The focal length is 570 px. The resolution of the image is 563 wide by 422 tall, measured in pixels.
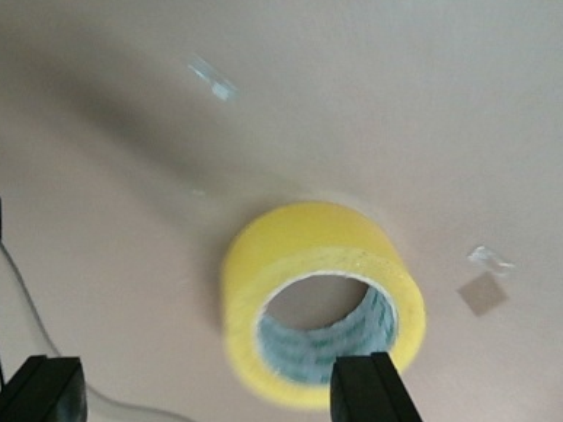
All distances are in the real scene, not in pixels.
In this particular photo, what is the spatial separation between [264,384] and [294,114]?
0.152 metres

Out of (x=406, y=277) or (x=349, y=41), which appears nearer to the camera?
(x=349, y=41)

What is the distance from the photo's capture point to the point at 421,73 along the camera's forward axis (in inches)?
11.75

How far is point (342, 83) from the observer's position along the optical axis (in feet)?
0.968

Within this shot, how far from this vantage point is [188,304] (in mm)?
350

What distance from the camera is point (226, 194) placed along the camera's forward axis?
0.317 meters

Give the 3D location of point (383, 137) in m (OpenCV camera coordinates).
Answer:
(0.056, -0.041, 0.313)

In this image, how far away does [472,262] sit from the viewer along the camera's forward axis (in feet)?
1.194

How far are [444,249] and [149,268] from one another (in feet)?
0.591

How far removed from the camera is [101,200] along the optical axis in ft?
1.010

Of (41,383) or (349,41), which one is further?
(349,41)

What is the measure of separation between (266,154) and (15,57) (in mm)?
138

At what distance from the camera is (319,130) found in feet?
1.004

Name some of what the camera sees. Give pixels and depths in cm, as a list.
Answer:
- tape (322, 303): 36.4 cm

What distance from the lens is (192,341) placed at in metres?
0.364

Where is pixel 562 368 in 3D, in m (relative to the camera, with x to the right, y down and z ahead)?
(0.199, 0.112, 0.421)

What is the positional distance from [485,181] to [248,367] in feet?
0.568
